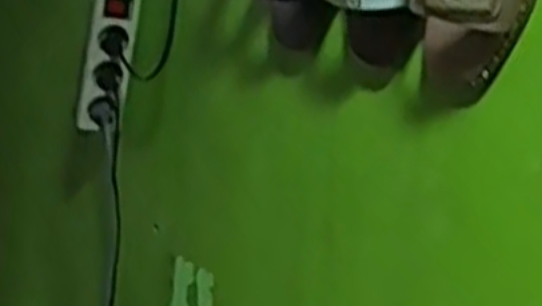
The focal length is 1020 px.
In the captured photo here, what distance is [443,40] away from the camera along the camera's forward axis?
0.726m

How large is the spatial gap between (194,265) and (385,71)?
385 millimetres

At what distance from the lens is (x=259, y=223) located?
101.7 centimetres

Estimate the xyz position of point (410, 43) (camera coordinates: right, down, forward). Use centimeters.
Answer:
(10.1, -8.0, 76.7)

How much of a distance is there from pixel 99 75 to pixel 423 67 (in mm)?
473

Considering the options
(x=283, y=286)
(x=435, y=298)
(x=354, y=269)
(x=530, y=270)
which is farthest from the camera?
(x=283, y=286)

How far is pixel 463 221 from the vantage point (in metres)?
0.755

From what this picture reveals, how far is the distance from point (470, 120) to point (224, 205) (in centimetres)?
39.4

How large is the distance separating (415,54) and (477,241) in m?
0.142

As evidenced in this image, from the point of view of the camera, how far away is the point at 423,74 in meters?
0.758

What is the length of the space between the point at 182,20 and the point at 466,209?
37.0 cm

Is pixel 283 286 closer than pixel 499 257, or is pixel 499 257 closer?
pixel 499 257

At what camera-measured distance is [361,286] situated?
0.865m

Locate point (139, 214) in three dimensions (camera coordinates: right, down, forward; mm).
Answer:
(-150, 70, 1157)

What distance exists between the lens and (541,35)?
68.0cm

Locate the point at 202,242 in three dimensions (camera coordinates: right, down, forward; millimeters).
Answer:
(-74, 96, 1095)

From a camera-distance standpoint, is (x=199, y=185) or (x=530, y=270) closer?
(x=530, y=270)

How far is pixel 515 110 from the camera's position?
2.290 ft

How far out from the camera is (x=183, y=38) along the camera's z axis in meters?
1.007

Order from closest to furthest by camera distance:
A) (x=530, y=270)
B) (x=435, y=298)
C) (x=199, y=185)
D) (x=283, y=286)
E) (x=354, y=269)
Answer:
(x=530, y=270), (x=435, y=298), (x=354, y=269), (x=283, y=286), (x=199, y=185)

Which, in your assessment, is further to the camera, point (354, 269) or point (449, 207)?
point (354, 269)

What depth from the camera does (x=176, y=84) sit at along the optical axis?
3.477 ft

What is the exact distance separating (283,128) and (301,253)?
0.116 metres
